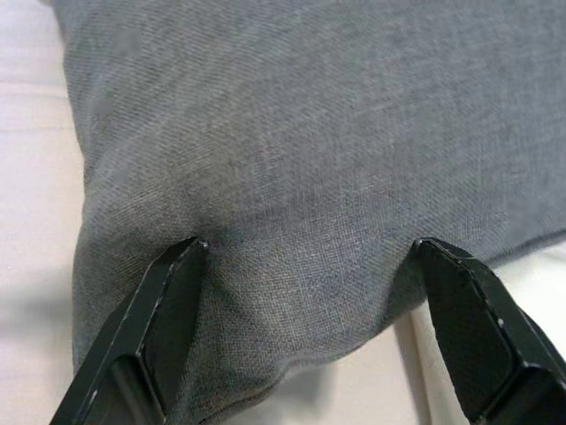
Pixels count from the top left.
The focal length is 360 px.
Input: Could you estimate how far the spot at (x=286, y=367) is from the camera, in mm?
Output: 104mm
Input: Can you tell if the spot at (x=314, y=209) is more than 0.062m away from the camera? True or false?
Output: true
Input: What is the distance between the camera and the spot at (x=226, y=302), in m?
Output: 0.100m
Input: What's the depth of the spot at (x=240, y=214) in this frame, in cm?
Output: 9.3cm
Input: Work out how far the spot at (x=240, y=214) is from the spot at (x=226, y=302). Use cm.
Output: 2.6cm
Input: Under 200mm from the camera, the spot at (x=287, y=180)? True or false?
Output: true
